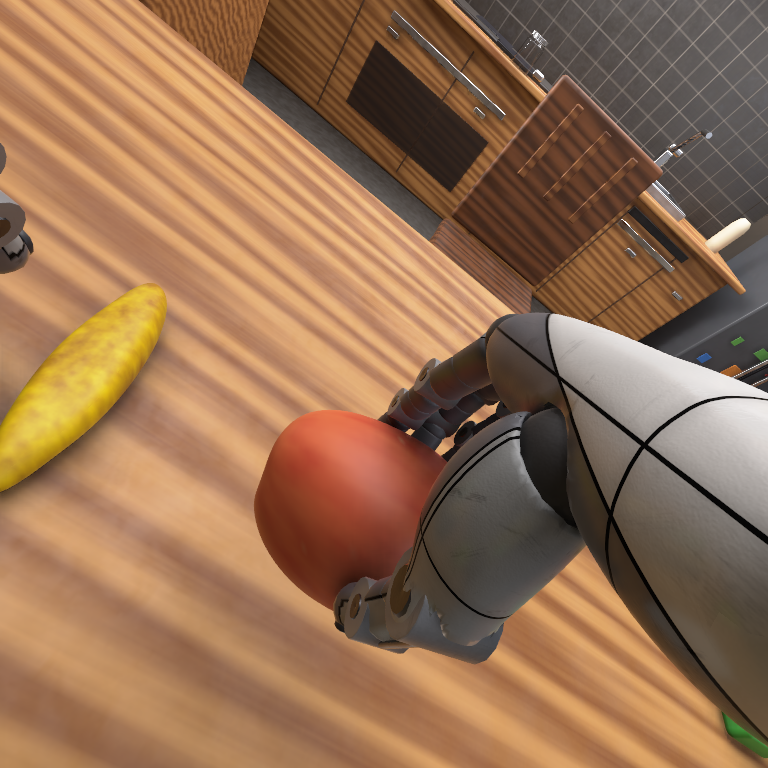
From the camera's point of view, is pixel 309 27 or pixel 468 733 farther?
pixel 309 27

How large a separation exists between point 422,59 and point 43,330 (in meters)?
2.815

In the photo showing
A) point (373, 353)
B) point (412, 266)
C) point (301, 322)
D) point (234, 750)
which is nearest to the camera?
point (234, 750)

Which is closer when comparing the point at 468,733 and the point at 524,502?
the point at 524,502

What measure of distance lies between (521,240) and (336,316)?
4.563ft

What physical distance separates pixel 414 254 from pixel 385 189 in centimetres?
220.5

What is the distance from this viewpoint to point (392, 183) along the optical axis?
284.6 centimetres

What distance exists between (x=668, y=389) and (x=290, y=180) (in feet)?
2.383

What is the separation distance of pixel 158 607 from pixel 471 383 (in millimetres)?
281

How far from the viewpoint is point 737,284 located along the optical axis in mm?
2564

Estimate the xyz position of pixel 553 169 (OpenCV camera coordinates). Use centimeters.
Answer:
(61.2, -77.4, 152.2)

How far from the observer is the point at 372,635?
5.00 inches

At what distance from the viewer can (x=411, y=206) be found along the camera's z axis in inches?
110.77

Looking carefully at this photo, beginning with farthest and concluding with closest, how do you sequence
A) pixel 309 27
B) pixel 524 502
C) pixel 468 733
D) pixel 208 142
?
pixel 309 27 > pixel 208 142 > pixel 468 733 > pixel 524 502

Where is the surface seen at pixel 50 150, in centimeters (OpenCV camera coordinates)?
(-35.8, -25.1, 45.3)

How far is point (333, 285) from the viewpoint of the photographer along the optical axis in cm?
59.7

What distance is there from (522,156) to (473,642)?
5.728ft

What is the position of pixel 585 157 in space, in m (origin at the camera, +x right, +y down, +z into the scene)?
(0.701, -0.788, 1.467)

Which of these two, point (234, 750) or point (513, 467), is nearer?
point (513, 467)

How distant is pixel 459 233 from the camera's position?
5.642 feet

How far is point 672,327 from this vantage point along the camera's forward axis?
10.301ft

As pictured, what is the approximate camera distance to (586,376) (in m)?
0.082

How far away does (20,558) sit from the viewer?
10.57 inches
